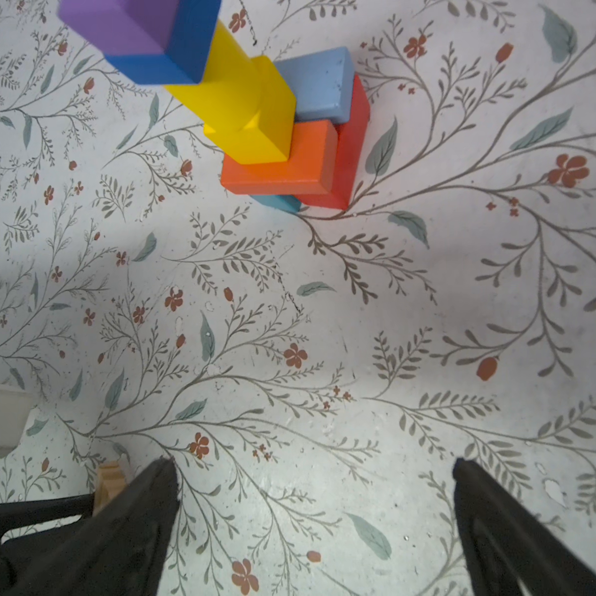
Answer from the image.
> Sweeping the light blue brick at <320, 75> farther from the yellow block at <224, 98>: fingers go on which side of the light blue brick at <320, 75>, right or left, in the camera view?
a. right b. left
b. left
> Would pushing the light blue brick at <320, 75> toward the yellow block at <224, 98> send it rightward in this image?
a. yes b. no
b. no
